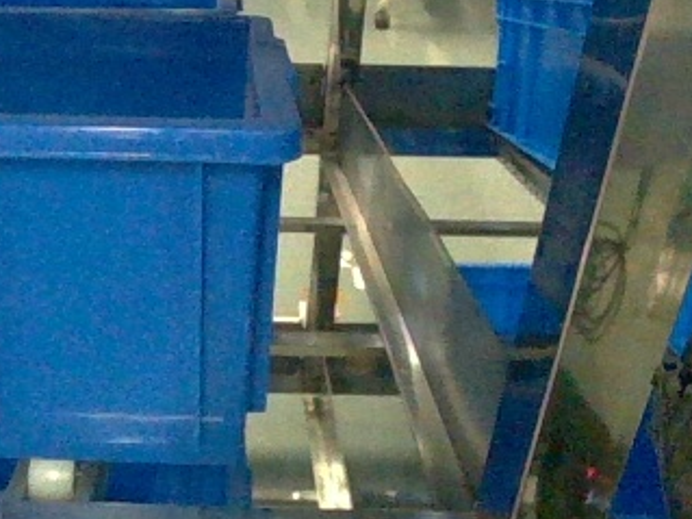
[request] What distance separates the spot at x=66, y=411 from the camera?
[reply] 40.3 cm from the camera.
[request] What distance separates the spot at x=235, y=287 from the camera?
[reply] 38.4 cm from the camera.
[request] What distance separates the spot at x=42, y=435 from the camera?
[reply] 40.7 cm from the camera.
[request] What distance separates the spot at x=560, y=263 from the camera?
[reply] 31.2 cm from the camera.
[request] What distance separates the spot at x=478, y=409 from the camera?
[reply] 47.3 cm from the camera.
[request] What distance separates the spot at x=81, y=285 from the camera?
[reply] 37.3 cm from the camera.
